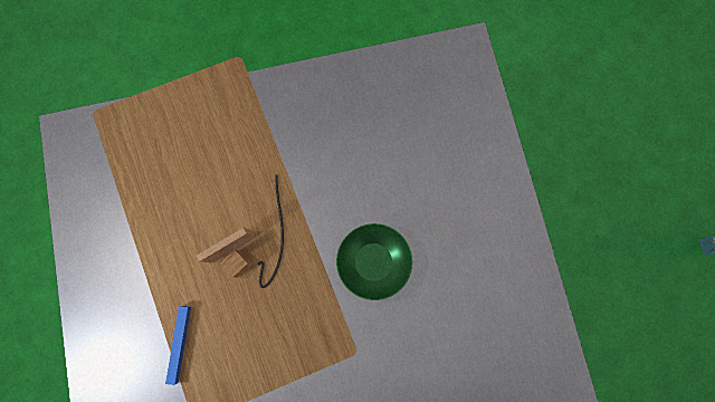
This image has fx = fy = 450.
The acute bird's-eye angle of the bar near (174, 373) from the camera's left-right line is 84°.
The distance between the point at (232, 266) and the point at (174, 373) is 8.8 inches.
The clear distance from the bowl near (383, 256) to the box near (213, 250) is 6.6 inches.
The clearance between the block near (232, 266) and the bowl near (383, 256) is 6.7 inches.
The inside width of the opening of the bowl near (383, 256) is 5.5 inches.
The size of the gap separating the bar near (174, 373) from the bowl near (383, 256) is 11.6 inches.
